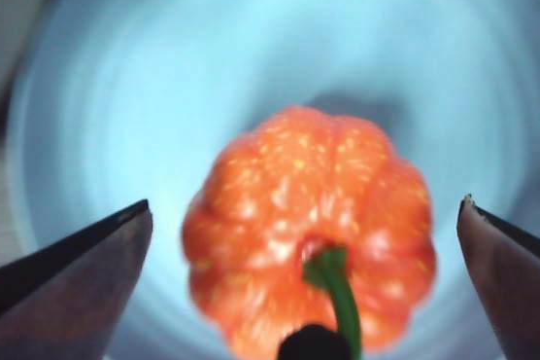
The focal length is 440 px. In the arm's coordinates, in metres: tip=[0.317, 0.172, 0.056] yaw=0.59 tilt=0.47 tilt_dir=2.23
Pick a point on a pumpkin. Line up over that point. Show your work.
Pumpkin: pixel (308, 226)
Spot straight below the gripper: (306, 211)
Error right in the picture: about 0.001 m
Error up in the picture: about -0.003 m
Picture right, in the arm's axes = (cos(yaw), sin(yaw)) = (cos(0.59), sin(0.59)) = (0.831, 0.556)
Picture up, in the arm's axes = (-sin(yaw), cos(yaw)) = (-0.556, 0.831)
Move = error right * picture right + error up * picture up = 0.001 * (0.831, 0.556) + (-0.003) * (-0.556, 0.831) = (0.002, -0.002) m
New position = tip + move = (0.317, 0.172) + (0.002, -0.002) = (0.319, 0.170) m
Length of the move = sqrt(0.002^2 + (-0.002)^2) = 0.003 m
Lined up to begin with (within 0.02 m)? 0.003 < 0.02, so yes
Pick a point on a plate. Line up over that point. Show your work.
Plate: pixel (281, 20)
Spot straight below the gripper: (306, 211)
Error right in the picture: about -0.012 m
Error up in the picture: about 0.072 m
Picture right, in the arm's axes = (cos(yaw), sin(yaw)) = (cos(0.59), sin(0.59)) = (0.831, 0.556)
Picture up, in the arm's axes = (-sin(yaw), cos(yaw)) = (-0.556, 0.831)
Move = error right * picture right + error up * picture up = -0.012 * (0.831, 0.556) + 0.072 * (-0.556, 0.831) = (-0.050, 0.053) m
New position = tip + move = (0.317, 0.172) + (-0.050, 0.053) = (0.267, 0.225) m
Length of the move = sqrt((-0.050)^2 + 0.053^2) = 0.073 m
Lined up to begin with (within 0.02 m)? 0.073 >= 0.02, so no
